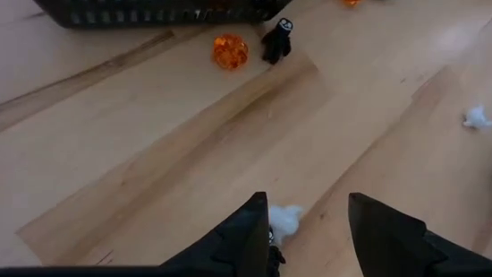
Relative to the jaws, the side-to-side position of the white ghost at column 477, row 121 is 172 millimetres right.
